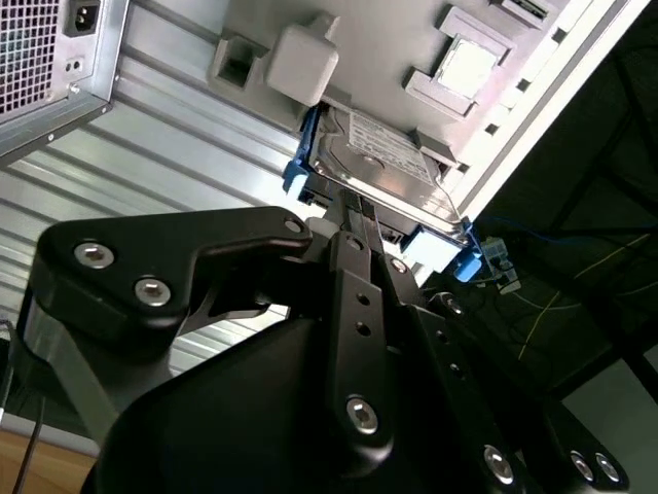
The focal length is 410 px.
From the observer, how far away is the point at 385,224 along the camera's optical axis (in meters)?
0.222

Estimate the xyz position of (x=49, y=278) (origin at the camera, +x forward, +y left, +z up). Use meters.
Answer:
(0.067, 0.046, -0.006)

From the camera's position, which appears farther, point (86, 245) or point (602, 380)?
point (602, 380)

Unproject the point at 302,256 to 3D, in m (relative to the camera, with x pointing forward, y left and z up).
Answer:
(0.115, 0.007, -0.003)

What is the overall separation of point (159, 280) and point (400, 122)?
29.6 cm

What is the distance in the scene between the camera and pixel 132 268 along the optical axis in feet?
0.242

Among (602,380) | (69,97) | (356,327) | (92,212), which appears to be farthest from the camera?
(602,380)

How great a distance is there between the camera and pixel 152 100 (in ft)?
1.129

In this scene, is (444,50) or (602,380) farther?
(602,380)

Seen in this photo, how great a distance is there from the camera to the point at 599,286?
139.0 centimetres

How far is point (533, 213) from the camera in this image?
1285 mm

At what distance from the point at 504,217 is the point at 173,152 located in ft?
3.836

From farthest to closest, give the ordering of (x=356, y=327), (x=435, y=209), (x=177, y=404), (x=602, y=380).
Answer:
1. (x=602, y=380)
2. (x=435, y=209)
3. (x=356, y=327)
4. (x=177, y=404)

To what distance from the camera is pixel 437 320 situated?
102 mm

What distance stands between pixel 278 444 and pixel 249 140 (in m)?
0.328

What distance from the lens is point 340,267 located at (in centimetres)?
10.8

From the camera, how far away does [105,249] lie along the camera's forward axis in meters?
0.075

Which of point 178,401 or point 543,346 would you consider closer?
point 178,401

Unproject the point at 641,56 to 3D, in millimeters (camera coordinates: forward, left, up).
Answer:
(1025, -798, 480)

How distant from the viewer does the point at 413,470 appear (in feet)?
0.223

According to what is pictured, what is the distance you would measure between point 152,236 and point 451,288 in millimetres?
1452

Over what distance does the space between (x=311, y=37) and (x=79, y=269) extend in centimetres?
15.4

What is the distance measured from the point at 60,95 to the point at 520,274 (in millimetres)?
1400
